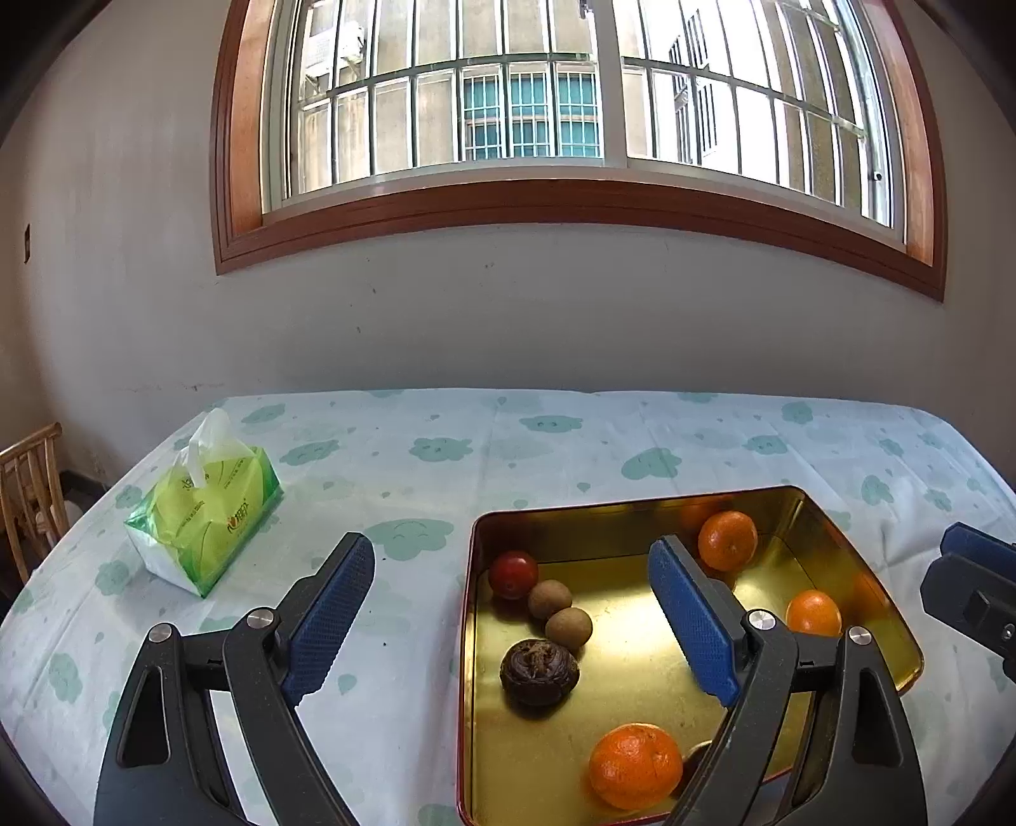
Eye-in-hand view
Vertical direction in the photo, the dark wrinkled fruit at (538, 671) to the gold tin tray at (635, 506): up.
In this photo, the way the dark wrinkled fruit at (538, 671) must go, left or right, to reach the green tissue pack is left.
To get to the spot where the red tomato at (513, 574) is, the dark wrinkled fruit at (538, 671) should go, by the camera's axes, 1.2 centimeters left, 3.1 centimeters up and 5.5 centimeters forward.
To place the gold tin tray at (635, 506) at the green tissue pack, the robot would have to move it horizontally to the left in the image.
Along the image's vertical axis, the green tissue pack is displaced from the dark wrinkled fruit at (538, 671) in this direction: up.
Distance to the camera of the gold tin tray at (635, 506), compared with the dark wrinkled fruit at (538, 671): farther.
